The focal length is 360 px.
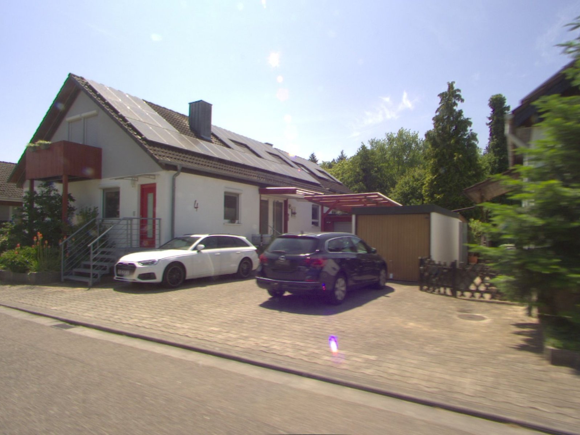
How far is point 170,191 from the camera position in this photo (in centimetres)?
1222

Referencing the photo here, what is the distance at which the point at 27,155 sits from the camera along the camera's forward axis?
16632mm

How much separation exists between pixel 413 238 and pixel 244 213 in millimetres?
7234

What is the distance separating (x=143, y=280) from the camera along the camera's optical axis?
9198 millimetres

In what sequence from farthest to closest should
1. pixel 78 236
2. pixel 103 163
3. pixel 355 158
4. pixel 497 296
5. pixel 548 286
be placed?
pixel 355 158
pixel 103 163
pixel 78 236
pixel 497 296
pixel 548 286

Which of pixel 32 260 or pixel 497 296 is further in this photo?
pixel 32 260

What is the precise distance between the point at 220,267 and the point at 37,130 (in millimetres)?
11159

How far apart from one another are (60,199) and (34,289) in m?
5.23

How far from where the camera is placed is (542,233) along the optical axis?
15.9 ft

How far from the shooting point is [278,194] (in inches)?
654

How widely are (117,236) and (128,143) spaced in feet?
10.9

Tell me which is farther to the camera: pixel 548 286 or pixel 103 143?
pixel 103 143

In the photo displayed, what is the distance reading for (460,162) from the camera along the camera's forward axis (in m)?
22.6

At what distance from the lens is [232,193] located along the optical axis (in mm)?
14959

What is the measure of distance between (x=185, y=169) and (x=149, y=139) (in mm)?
1473

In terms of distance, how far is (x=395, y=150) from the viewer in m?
78.0

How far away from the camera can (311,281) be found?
6573 mm

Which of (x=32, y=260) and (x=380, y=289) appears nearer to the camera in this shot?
(x=380, y=289)

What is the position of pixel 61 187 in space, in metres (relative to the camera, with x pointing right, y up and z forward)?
(-9.76, 1.24, 15.79)

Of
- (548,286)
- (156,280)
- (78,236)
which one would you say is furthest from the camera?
(78,236)

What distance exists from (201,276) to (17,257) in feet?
17.9

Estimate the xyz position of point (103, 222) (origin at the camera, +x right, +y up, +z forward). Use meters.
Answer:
(-7.04, -0.18, 13.88)

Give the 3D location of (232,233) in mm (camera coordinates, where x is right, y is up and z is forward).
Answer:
(-1904, -530, 11957)
